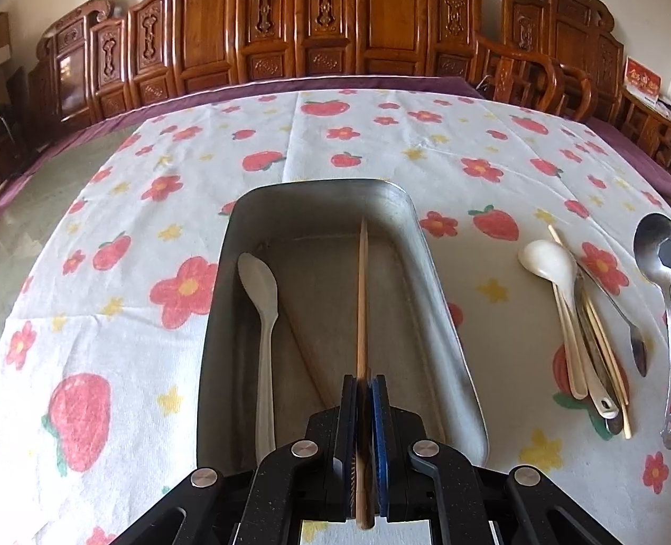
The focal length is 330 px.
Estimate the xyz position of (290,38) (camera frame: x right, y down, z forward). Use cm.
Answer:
(-18.6, -86.5, 96.4)

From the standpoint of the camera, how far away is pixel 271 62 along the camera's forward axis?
1019mm

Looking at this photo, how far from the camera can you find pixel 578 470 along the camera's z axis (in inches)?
5.12

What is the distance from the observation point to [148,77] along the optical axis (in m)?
0.99

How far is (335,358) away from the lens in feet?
0.64

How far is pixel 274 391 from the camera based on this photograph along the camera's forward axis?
0.18m

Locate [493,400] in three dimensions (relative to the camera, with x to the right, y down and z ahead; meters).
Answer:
(0.096, 0.077, 0.171)

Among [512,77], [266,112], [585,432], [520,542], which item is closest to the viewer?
[520,542]

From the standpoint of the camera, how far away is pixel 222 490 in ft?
0.20

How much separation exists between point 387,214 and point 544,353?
156mm

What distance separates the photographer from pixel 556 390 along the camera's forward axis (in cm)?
17.0

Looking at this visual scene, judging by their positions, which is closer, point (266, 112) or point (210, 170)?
point (210, 170)

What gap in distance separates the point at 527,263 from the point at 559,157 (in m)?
0.31

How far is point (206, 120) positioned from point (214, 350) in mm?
481

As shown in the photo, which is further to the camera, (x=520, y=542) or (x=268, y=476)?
(x=268, y=476)

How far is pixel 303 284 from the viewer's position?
234mm

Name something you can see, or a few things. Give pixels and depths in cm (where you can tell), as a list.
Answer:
- white plastic spoon (262,315): 19.0 cm
- wooden chopstick (363,289)
- steel tray (412,275)

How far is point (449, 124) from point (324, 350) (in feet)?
1.35
